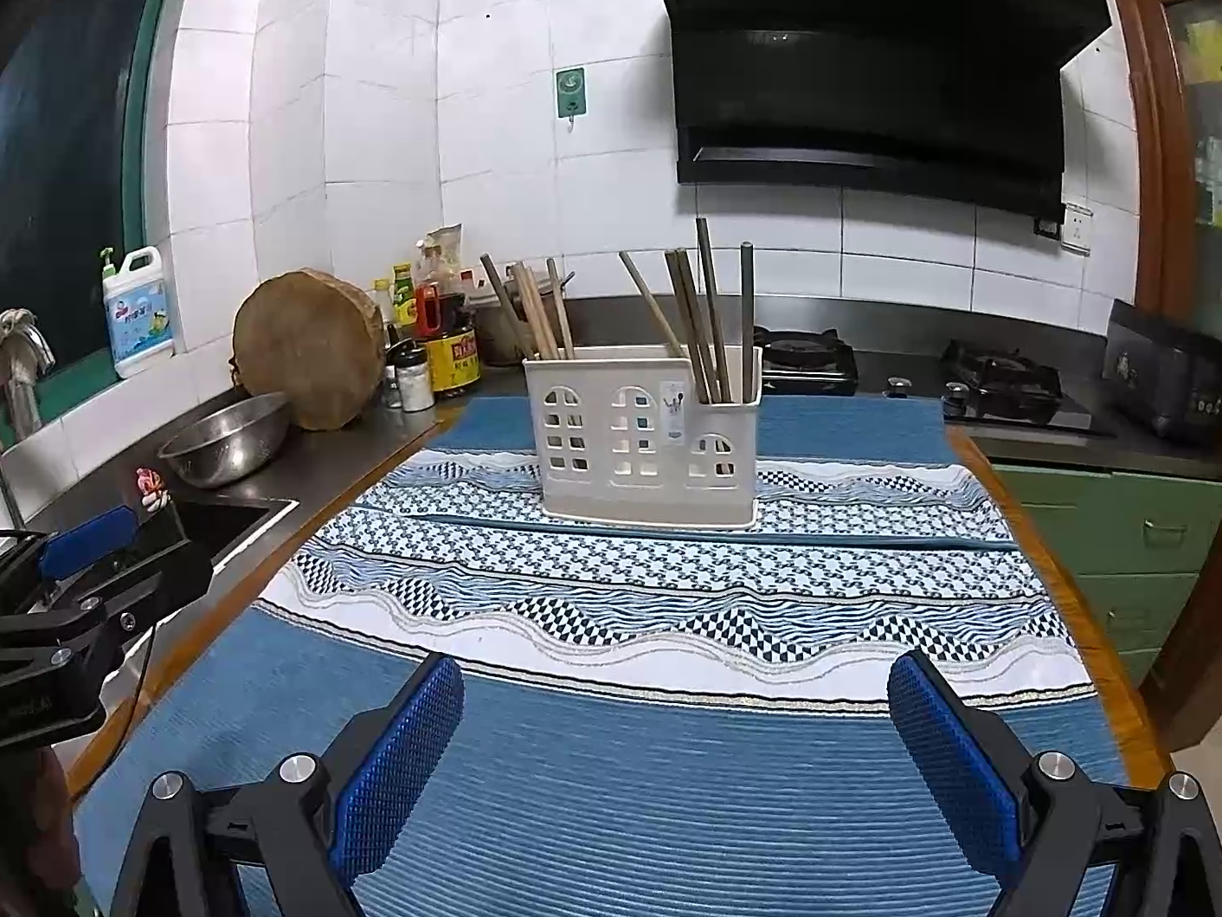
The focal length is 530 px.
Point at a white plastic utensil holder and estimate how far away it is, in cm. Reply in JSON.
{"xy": [644, 443], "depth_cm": 42.8}
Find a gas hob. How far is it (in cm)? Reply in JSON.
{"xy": [1003, 391], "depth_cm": 84.0}
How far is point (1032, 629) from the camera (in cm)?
31.4
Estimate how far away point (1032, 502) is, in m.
0.713
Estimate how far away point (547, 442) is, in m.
0.449
